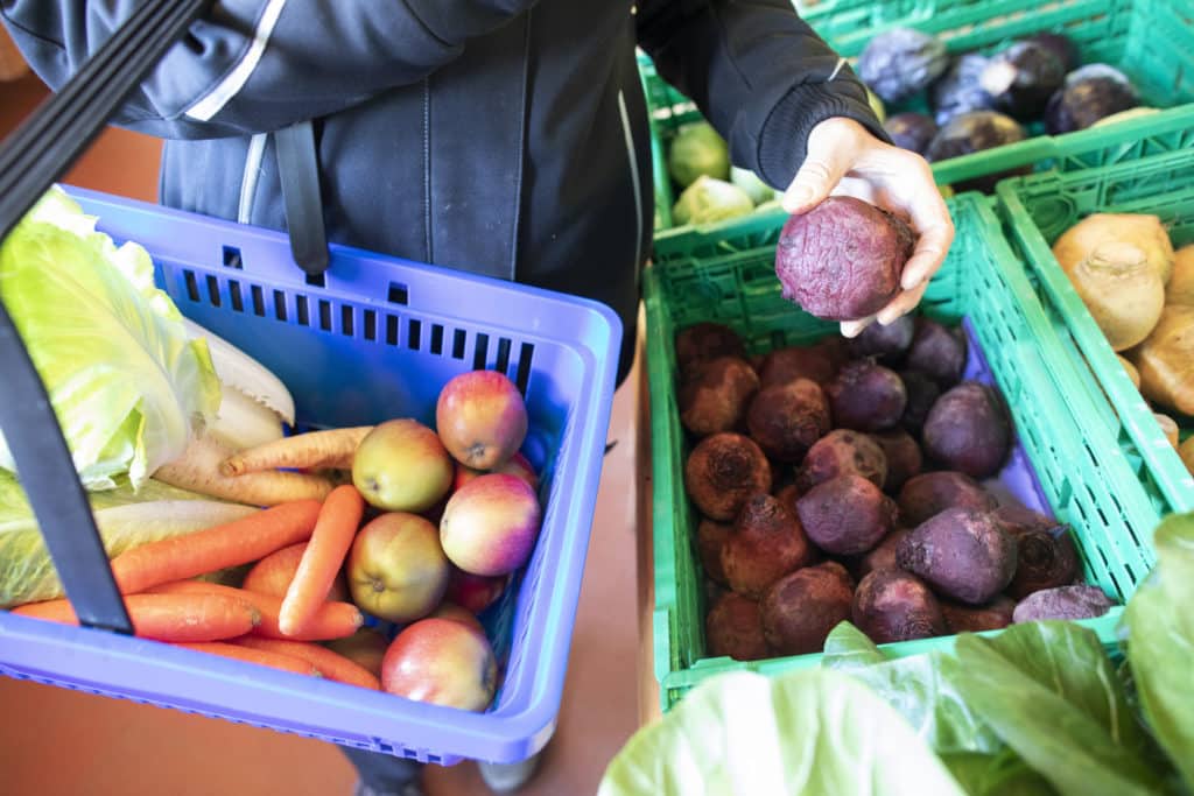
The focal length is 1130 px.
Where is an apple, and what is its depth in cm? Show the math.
Position in the image: (398, 566)
Edge pixels: (397, 620), (399, 512)
Apparent size = √((399 − 397)² + (620 − 512)²) = 108 px
Physical size ≈ 7.5 cm
Distance from the camera = focal length × physical size / apparent size = 1130 × 7.5 / 108 = 78.5 cm
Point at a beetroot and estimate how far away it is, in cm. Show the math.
Position in the image: (843, 258)
Edge pixels: (778, 276), (914, 239)
Apparent size = √((914 − 778)² + (276 − 239)²) = 141 px
Physical size ≈ 9.9 cm
Distance from the camera = focal length × physical size / apparent size = 1130 × 9.9 / 141 = 79.3 cm
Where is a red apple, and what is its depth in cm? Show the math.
Position in the image: (441, 664)
Edge pixels: (386, 655), (497, 675)
Apparent size = √((497 − 386)² + (675 − 655)²) = 113 px
Physical size ≈ 7.1 cm
Distance from the camera = focal length × physical size / apparent size = 1130 × 7.1 / 113 = 71.0 cm
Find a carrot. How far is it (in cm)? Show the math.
Position in the image: (166, 614)
Edge pixels: (13, 610), (259, 619)
Apparent size = √((259 − 13)² + (619 − 610)²) = 246 px
Physical size ≈ 15.1 cm
Distance from the camera = focal length × physical size / apparent size = 1130 × 15.1 / 246 = 69.4 cm
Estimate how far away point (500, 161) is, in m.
0.77
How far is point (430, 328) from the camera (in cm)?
83.7
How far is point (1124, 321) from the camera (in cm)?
97.5
